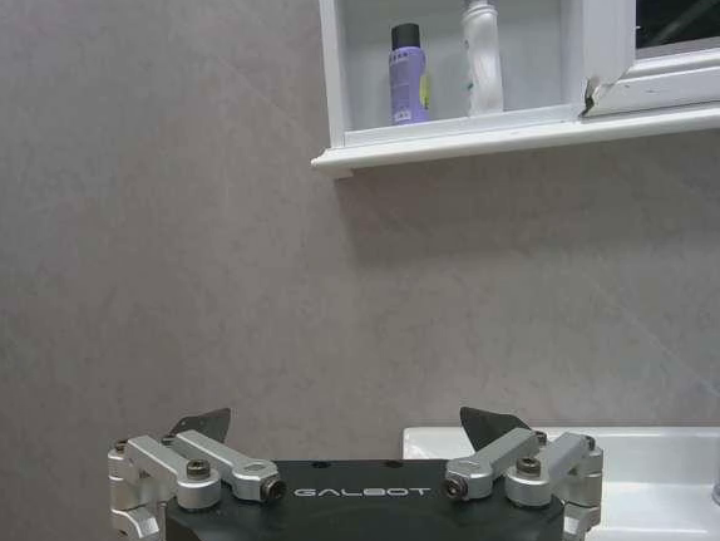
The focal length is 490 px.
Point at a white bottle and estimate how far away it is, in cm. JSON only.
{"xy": [482, 43], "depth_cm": 55.1}
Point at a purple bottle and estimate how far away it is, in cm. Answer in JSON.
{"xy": [407, 62], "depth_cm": 58.0}
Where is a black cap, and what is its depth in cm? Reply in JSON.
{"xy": [407, 33], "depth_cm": 58.1}
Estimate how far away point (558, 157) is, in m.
0.620
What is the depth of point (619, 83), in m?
0.498
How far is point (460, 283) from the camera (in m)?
0.671
